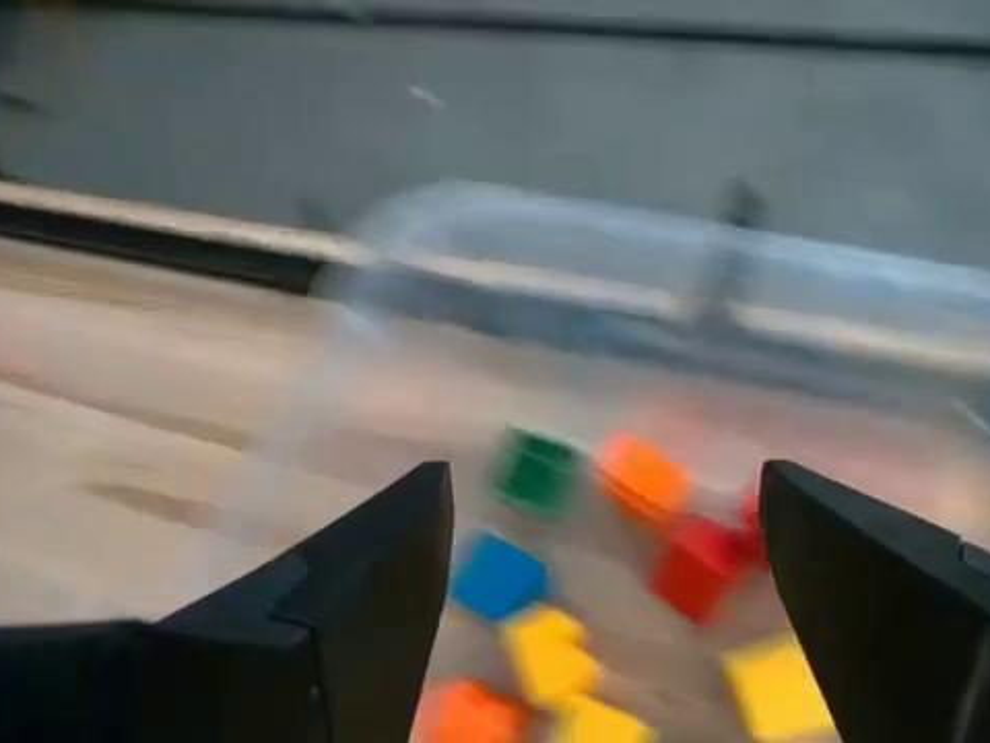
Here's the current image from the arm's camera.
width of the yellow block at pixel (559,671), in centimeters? 2.7 cm
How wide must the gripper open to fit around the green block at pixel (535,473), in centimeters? 3.3 cm
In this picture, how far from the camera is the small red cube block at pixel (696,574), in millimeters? 270 mm
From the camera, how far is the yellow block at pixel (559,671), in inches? 9.8 in
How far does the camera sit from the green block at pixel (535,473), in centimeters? 29.9 cm
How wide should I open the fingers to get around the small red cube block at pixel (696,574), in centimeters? 2.7 cm
